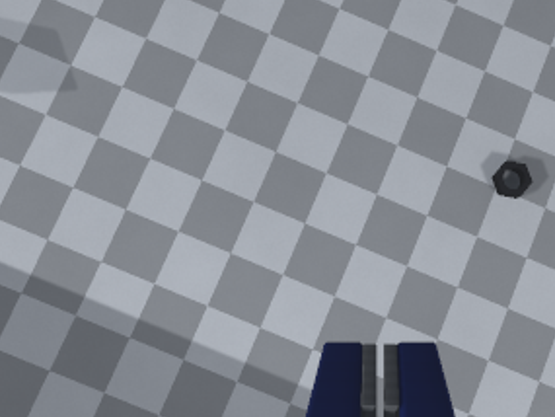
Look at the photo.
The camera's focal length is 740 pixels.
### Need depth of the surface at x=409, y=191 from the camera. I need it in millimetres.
213

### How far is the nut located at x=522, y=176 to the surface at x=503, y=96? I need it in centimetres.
2.5

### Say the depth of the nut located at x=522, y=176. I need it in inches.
8.2

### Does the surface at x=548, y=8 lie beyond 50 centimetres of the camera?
no

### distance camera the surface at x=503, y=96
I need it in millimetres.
216

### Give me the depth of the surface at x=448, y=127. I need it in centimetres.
21.5

